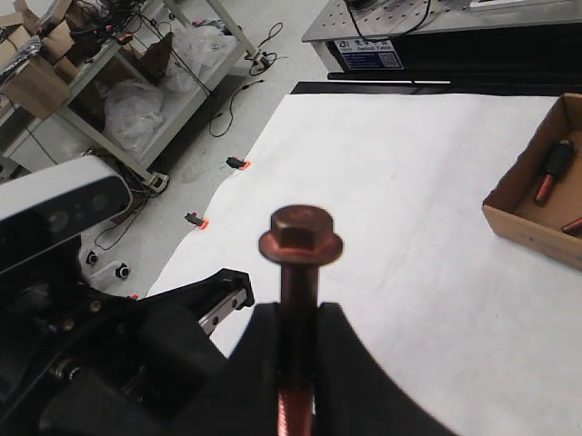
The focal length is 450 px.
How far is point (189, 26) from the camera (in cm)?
303.5
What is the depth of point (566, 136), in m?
0.475
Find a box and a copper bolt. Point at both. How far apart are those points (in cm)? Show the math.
Box: pixel (35, 88), depth ≈ 201.3 cm
Copper bolt: pixel (302, 242), depth ≈ 9.9 cm
Gap in the image plane ≈ 126.3 cm
Depth gap = 201.3 − 9.9 = 191.4 cm
Total distance = √(gap in the image plane² + depth gap²) = √(126.3² + 191.4²) = 229.3 cm
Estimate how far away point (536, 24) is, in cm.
52.2
